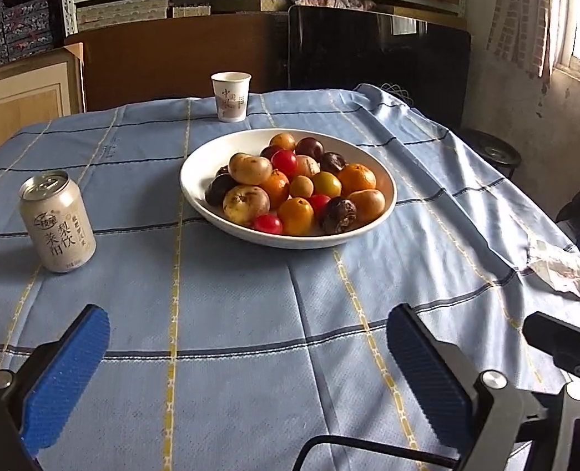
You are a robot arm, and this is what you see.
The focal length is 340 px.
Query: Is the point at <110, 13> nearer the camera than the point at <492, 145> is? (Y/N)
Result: Y
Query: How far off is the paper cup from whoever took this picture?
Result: 593 millimeters
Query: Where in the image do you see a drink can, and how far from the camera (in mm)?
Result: <58, 221>, 260 millimeters
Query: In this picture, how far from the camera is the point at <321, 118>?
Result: 662 millimeters
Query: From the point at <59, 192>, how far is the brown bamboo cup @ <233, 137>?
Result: I'd need a view that shows the brown bamboo cup, and this one doesn't.
